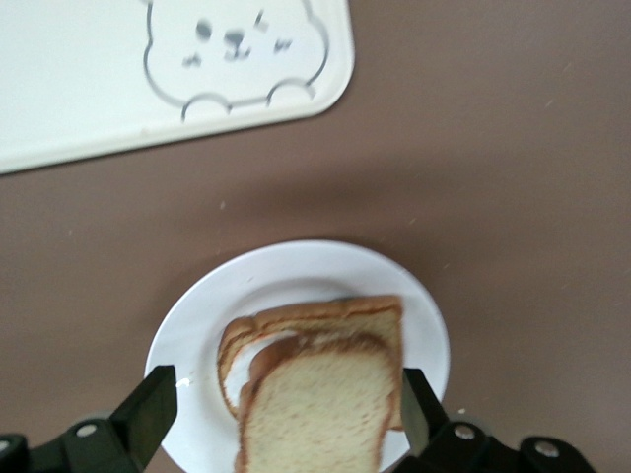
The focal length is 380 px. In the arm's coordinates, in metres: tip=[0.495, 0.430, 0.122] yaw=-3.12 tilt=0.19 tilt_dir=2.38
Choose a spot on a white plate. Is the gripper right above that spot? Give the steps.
White plate: at (294, 271)
Where the gripper would land: (279, 284)
Error right in the picture ≈ 0.011 m
Error up in the picture ≈ 0.011 m
Picture right, in the arm's axes = (cos(yaw), sin(yaw)) = (cos(-3.12), sin(-3.12)) = (-1.000, -0.022)
Picture up, in the arm's axes = (-sin(yaw), cos(yaw)) = (0.022, -1.000)
Move = error right × picture right + error up × picture up = 0.011 × (-1.000, -0.022) + 0.011 × (0.022, -1.000) = (-0.011, -0.011) m
New position = tip + move = (0.495, 0.430) + (-0.011, -0.011) = (0.484, 0.419) m
Distance to move = √((-0.011)² + (-0.011)²) = 0.016 m
Lined up (within 0.02 m)? 0.016 < 0.02, so yes
